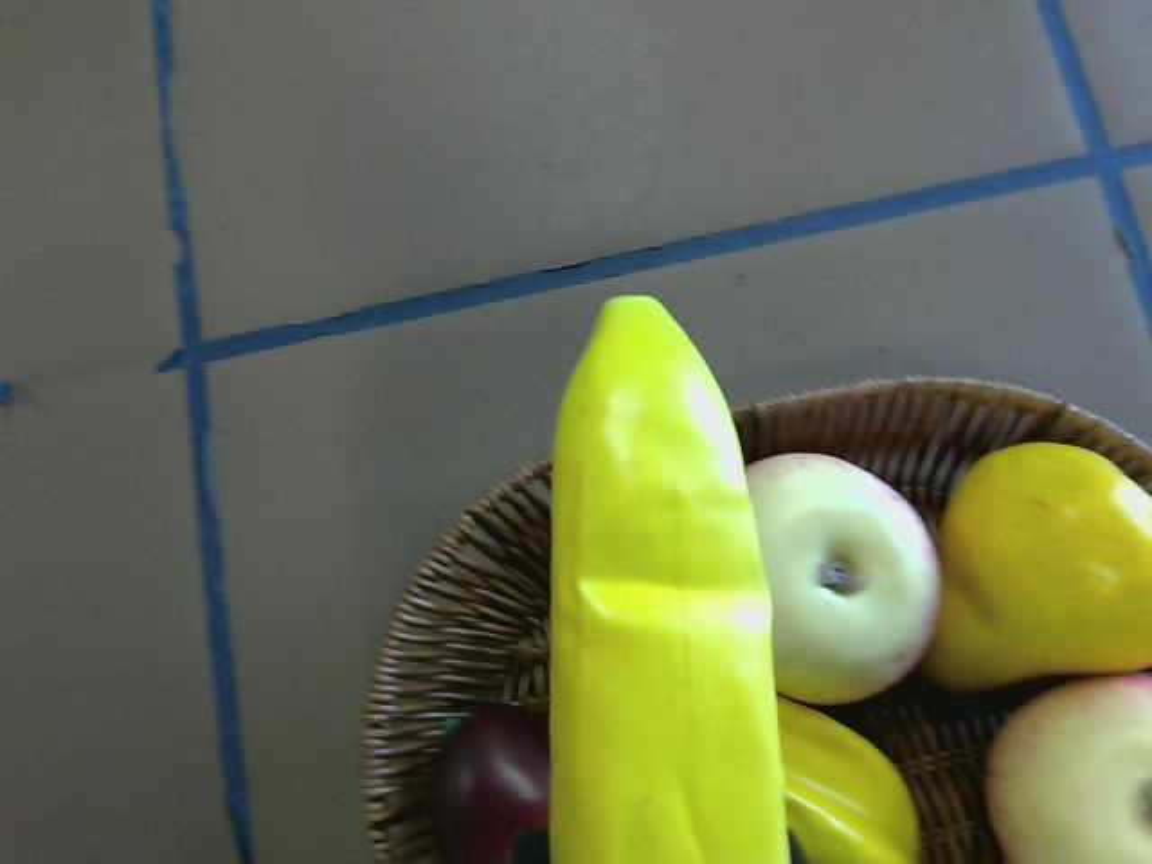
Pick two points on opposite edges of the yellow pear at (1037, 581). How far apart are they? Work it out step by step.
Actual size ~ 7.4 cm
Edge pixels: (1037, 443), (1037, 677)
Size in pixels = 677 - 443 = 234 px
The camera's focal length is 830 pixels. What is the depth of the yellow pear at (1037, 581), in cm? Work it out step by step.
Distance from the camera = focal length * actual size / size in pixels = 830 * 7.4 / 234 = 26.2 cm
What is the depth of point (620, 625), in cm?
11.5
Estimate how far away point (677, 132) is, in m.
0.370
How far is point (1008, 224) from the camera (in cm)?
34.9
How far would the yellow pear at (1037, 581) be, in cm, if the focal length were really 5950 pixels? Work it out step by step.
Distance from the camera = focal length * actual size / size in pixels = 5950 * 7.4 / 234 = 188.2 cm
